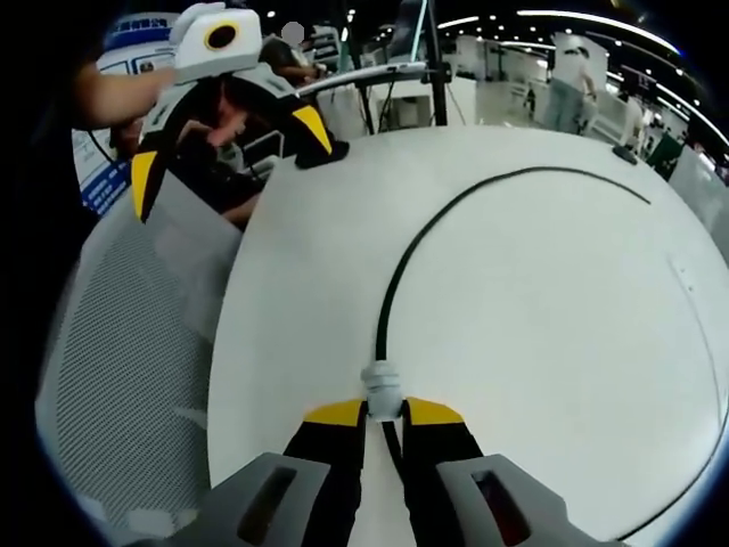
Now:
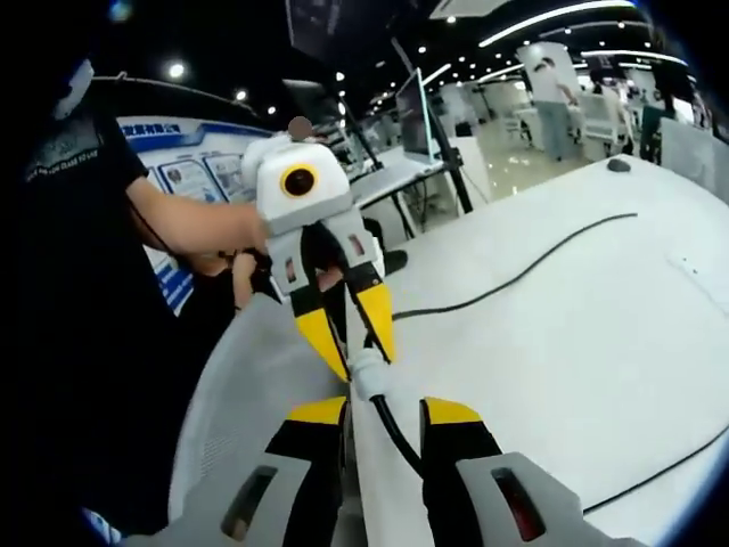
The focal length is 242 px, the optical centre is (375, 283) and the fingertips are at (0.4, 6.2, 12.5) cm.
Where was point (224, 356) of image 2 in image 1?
[100, 240]
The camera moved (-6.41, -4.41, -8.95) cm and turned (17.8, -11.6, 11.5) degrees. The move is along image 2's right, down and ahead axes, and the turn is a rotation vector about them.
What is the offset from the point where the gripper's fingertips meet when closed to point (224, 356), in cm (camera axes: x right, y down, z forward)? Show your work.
In image 1: (100, 240)
Lens distortion: too large to triangulate
Depth ≈ 27.2 cm
Right of the camera ≈ -20.4 cm
Down from the camera ≈ 9.9 cm
Offset = (right, down, depth) - fingertips = (-20.4, 9.9, 27.2) - (0.4, 6.2, 12.5) = (-20.8, 3.7, 14.7) cm
Between the fingers? no
